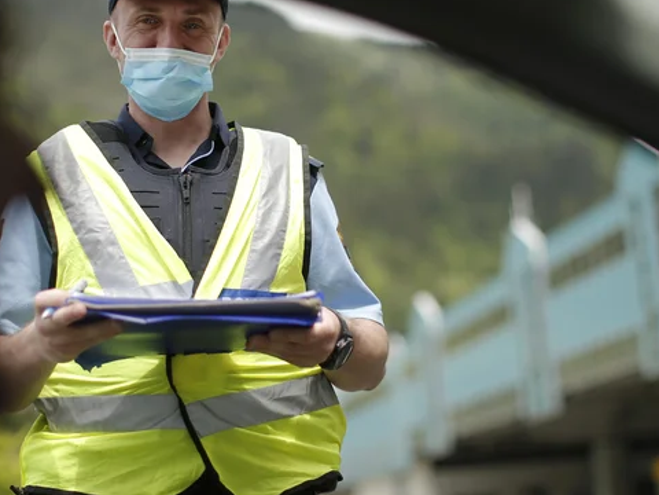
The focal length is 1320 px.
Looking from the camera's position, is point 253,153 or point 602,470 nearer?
point 253,153

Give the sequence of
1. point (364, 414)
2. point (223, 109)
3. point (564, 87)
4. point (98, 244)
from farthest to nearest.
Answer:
point (364, 414), point (223, 109), point (98, 244), point (564, 87)

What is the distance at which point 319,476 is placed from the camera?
227 cm

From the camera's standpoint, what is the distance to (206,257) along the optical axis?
2.24 meters

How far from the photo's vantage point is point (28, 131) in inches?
31.1

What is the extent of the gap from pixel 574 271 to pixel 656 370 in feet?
12.0

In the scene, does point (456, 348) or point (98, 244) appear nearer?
point (98, 244)

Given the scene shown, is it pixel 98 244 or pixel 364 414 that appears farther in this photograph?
pixel 364 414

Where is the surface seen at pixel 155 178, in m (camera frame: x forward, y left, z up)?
(2.31, 0.31, 0.12)

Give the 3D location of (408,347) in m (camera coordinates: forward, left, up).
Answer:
(26.47, -1.59, -2.00)

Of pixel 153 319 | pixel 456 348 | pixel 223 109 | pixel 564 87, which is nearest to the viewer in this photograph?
pixel 564 87

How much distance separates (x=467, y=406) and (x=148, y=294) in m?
21.9

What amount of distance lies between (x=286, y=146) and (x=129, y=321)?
2.25 ft

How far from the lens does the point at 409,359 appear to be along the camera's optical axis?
2639 centimetres

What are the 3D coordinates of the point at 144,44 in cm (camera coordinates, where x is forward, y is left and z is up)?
(248, 35, 38)

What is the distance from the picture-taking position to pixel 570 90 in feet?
3.18

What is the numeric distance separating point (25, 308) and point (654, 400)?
20.8 meters

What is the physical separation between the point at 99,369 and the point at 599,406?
20.3m

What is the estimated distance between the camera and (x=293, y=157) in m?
2.38

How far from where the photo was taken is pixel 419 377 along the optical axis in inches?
1015

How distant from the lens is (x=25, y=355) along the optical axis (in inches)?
75.9

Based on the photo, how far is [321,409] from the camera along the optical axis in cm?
231

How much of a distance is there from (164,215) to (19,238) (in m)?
0.27
